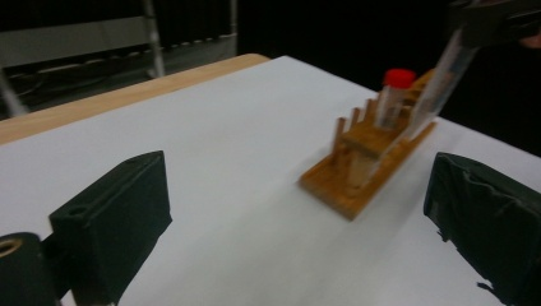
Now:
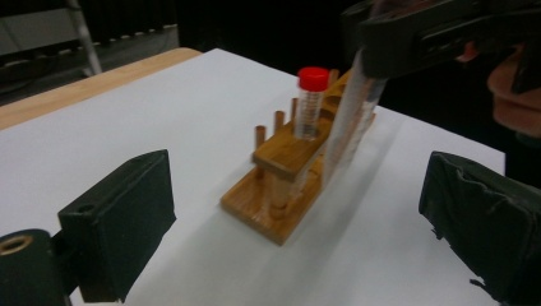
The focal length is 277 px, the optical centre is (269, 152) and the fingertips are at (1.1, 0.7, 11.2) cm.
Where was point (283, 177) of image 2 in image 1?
[369, 156]
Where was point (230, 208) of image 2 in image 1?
[307, 186]
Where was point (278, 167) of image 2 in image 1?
[366, 147]
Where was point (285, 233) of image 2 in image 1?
[356, 210]
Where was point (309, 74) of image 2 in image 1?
[396, 74]
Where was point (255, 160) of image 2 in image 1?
[343, 142]
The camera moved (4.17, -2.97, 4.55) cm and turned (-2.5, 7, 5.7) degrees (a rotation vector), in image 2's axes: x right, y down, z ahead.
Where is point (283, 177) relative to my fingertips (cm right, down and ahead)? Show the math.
Match in image 1: (369, 156)
Lens distortion: small
Without the rotation = (369, 156) rotated by (2.5, -7, -5.7) degrees = (332, 136)
Parallax in x = 332 − 283 = 49 px
Pixels from centre = 332 − 269 = 63 px
Depth = (focal length × move right − pixels from centre × move ahead) ÷ parallax = (277 × 4.17 − 63 × 4.55) ÷ 49 = (1155.09 − 286.65) ÷ 49 = 868.44 ÷ 49 = 17.7 cm
Right of the camera = (x − centre x) × depth ÷ focal length = (283 − 269) × 17.7 ÷ 277 = 0.9 cm
Down from the camera = (y − centre y) × depth ÷ focal length = (177 − 152) × 17.7 ÷ 277 = 1.6 cm
From the fingertips = (right, down, depth) − fingertips = (0.9, 1.6, 17.7) − (1.1, 0.7, 11.2) = (-0.2, 0.9, 6.5) cm
Between the fingers? no
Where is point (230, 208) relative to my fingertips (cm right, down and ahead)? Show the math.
Match in image 1: (307, 186)
Lens distortion: small
Without the rotation = (307, 186) rotated by (2.5, -7, -5.7) degrees = (275, 171)
Parallax in x = 275 − 230 = 45 px
Pixels from centre = 275 − 269 = 6 px
Depth = (focal length × move right − pixels from centre × move ahead) ÷ parallax = (277 × 4.17 − 6 × 4.55) ÷ 45 = (1155.09 − 27.3) ÷ 45 = 1127.79 ÷ 45 = 25.1 cm
Right of the camera = (x − centre x) × depth ÷ focal length = (230 − 269) × 25.1 ÷ 277 = -3.5 cm
Down from the camera = (y − centre y) × depth ÷ focal length = (208 − 152) × 25.1 ÷ 277 = 5.1 cm
From the fingertips = (right, down, depth) − fingertips = (-3.5, 5.1, 25.1) − (1.1, 0.7, 11.2) = (-4.6, 4.4, 13.9) cm
Between the fingers? no
